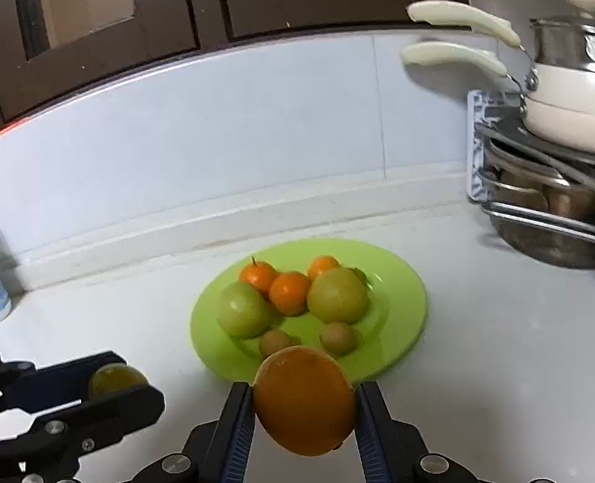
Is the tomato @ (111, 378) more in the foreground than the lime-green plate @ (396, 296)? yep
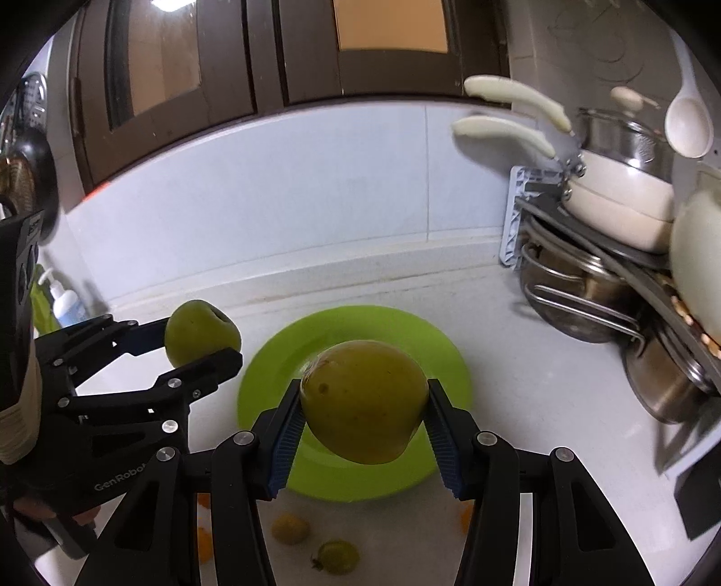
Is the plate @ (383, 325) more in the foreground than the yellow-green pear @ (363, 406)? nope
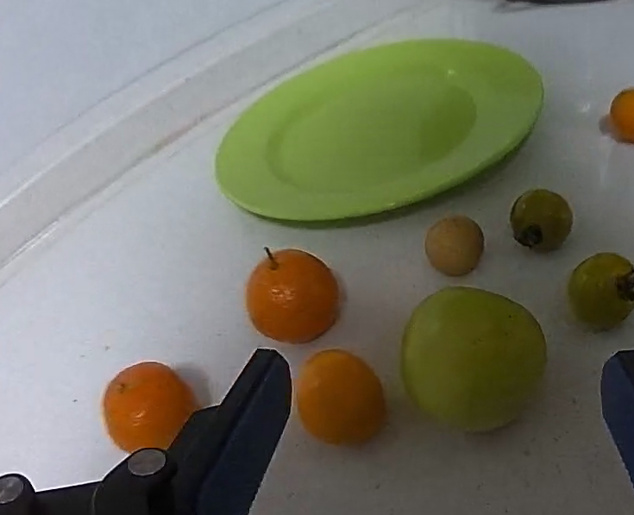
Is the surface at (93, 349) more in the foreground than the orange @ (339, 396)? nope
